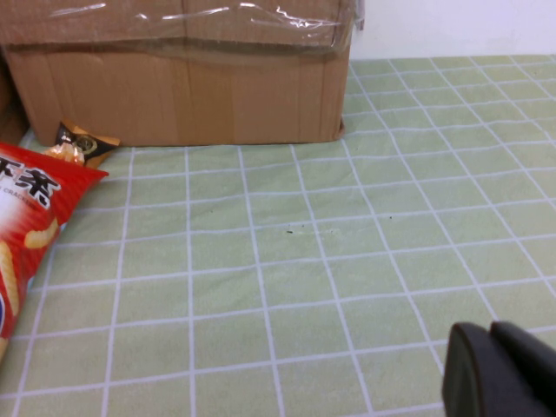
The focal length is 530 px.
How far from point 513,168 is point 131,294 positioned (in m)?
0.339

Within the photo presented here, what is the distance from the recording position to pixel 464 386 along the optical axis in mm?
102

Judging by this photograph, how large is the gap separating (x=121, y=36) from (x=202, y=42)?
0.063 m

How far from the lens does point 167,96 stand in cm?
45.4

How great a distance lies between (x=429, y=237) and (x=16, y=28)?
0.354 meters

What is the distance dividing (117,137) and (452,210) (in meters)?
0.299

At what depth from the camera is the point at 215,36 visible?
409 mm

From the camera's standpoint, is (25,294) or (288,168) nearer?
(25,294)

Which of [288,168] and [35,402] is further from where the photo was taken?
[288,168]

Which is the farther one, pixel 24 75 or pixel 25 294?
pixel 24 75

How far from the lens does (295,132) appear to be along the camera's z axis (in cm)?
48.5

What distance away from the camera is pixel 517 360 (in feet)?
0.314

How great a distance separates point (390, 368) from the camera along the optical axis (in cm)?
31.1

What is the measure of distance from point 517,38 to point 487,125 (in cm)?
18.8

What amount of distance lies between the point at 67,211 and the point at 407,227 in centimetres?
25.2

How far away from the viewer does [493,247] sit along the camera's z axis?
1.279 feet

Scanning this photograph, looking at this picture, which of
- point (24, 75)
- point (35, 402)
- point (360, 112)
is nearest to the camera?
point (35, 402)

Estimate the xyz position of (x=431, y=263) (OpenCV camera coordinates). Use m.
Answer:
(0.110, 0.031, 0.377)

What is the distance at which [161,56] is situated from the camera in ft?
1.403

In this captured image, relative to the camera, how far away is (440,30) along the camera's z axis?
2.050 ft

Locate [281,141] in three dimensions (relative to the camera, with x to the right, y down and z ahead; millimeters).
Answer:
(5, -75, 492)

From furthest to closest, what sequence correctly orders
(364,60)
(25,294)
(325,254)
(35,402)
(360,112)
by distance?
(364,60) → (360,112) → (325,254) → (25,294) → (35,402)

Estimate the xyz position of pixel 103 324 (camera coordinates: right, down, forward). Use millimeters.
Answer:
(-109, 66, 336)
